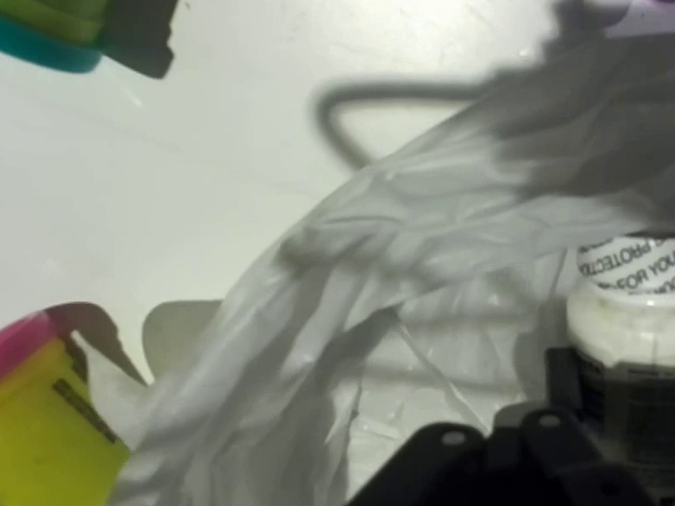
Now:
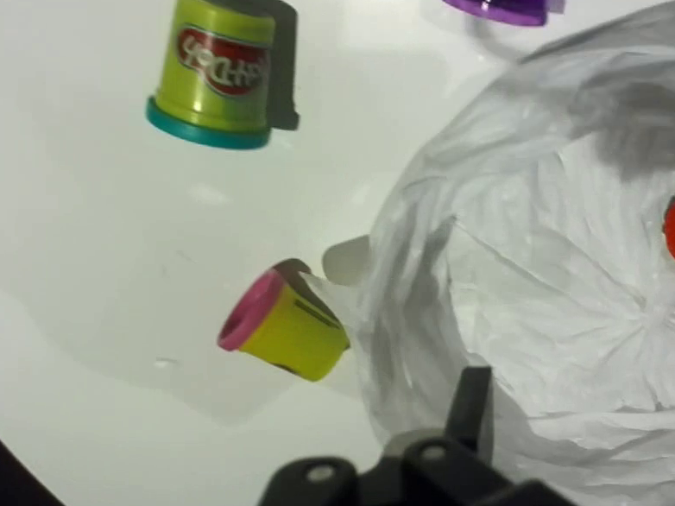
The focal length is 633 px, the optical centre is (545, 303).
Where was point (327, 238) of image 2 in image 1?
[164, 288]
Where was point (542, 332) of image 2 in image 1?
out of view
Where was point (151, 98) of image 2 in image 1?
out of view
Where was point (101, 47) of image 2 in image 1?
out of view
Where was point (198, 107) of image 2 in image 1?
out of view
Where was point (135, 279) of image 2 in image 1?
out of view
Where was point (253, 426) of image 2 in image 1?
out of view
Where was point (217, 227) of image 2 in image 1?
out of view
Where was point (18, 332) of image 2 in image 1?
out of view
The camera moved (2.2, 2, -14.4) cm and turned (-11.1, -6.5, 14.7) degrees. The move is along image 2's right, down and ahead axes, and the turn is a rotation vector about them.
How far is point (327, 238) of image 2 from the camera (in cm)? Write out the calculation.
In image 1: (164, 288)
Lens distortion: small
Without the rotation = (164, 288) rotated by (11.1, 6.5, -14.7) degrees = (246, 254)
Disparity in x = 246 - 327 = -81 px
Pixels from centre = 246 - 545 = -299 px
Depth = (focal length * move right - pixels from centre * move ahead) / disparity = (633 * 2.2 - (-299) * (-14.4)) / (-81) = (1392.6 - 4305.6) / (-81) = -2913 / (-81) = 36.0 cm
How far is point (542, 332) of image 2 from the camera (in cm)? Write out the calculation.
In image 1: out of view, so can't triangulate
Depth by eye: about 37.1 cm
